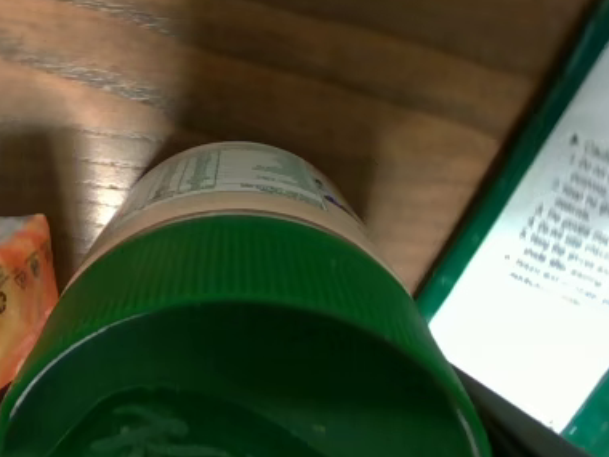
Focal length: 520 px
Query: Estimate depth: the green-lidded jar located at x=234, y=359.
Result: About 6.0 centimeters
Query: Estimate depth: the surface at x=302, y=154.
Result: About 13.6 centimeters
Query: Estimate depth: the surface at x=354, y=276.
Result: About 7.1 centimeters
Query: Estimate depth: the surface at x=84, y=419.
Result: About 6.0 centimeters
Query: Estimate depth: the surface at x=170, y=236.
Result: About 7.2 centimeters
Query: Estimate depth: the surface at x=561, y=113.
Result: About 13.4 centimeters
